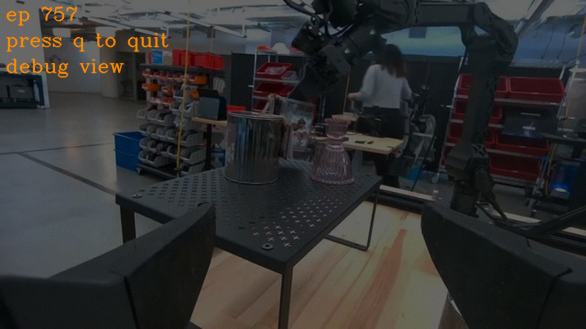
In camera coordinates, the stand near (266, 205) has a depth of 1 ft.
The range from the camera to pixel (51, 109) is 19 ft.
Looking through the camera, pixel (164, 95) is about 11 ft away.
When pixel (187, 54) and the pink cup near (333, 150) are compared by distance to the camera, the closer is the pink cup near (333, 150).
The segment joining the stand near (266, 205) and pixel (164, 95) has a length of 11 ft.
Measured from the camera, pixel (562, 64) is 12 ft away.
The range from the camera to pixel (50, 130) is 16 ft.
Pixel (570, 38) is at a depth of 12 ft.
